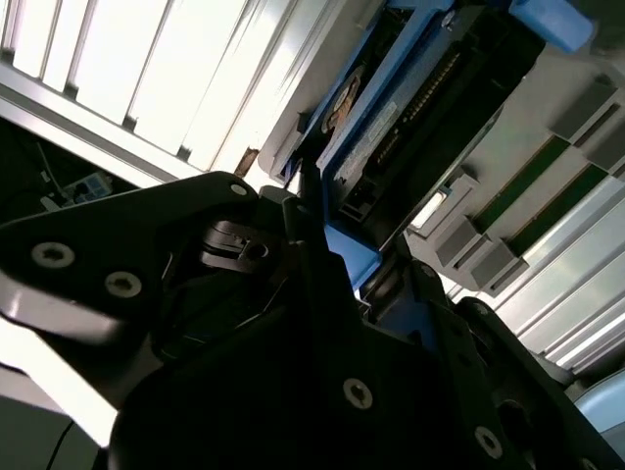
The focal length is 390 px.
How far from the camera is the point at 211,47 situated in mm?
233

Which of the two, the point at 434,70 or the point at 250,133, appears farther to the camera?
the point at 250,133

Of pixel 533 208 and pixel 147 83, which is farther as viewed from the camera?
pixel 533 208

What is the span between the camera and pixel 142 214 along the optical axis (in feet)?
0.275

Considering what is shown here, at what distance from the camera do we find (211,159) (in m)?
0.270

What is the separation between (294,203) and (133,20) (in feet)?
0.619

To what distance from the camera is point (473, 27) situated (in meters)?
0.102

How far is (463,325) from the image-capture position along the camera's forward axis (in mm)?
98

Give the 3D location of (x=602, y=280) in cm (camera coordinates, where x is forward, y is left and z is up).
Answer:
(31.4, -23.7, -3.7)

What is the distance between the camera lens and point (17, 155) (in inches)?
43.96

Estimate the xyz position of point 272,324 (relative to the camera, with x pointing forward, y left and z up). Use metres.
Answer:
(0.080, 0.008, -0.018)

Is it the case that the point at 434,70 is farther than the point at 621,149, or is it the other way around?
the point at 621,149

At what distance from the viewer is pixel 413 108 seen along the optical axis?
0.114 m

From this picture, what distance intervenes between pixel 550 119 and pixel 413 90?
0.182 meters

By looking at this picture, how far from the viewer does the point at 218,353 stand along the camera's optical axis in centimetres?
6.9

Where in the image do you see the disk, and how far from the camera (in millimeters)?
[410,108], 115 millimeters

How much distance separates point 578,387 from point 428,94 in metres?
0.368

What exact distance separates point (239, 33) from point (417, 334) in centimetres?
20.8
